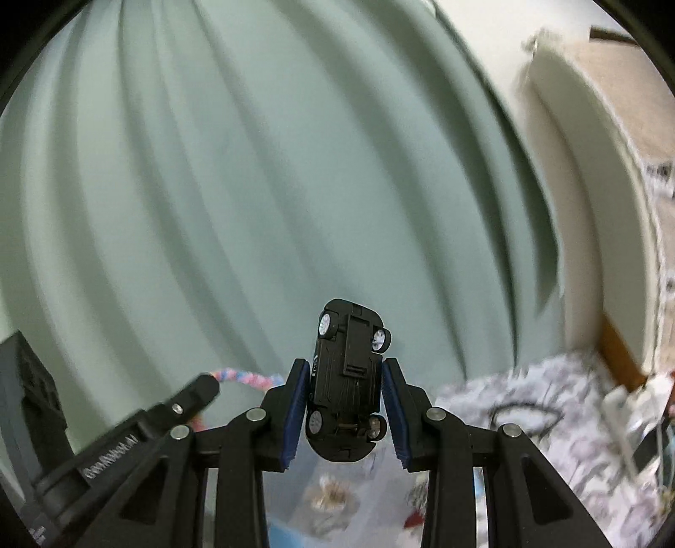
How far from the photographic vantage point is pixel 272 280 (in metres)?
0.515

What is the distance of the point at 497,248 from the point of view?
0.368 metres

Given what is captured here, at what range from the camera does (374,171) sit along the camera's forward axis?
40.7 centimetres

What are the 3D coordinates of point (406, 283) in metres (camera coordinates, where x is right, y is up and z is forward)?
(0.118, 0.022, 0.471)

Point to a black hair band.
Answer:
(523, 411)

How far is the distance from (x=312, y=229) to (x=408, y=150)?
0.701ft

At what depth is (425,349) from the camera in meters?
0.513

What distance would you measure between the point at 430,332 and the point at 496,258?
0.204 metres

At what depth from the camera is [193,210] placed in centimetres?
45.3

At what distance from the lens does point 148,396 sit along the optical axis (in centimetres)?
36.2

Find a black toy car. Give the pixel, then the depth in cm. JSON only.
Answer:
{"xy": [348, 380], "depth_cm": 10.9}

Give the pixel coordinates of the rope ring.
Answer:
(245, 375)

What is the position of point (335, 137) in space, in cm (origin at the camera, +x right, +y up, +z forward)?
(-1.2, 27.1, 38.3)

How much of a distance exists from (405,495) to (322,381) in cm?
40.5

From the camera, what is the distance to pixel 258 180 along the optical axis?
44.0cm

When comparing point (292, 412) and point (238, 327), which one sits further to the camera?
point (238, 327)

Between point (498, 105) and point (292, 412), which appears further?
point (498, 105)

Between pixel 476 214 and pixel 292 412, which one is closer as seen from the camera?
pixel 292 412

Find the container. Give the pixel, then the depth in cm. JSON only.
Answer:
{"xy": [333, 498], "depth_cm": 35.5}

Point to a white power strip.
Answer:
(629,415)

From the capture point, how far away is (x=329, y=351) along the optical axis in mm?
112

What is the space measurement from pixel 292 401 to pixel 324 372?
0.020 m
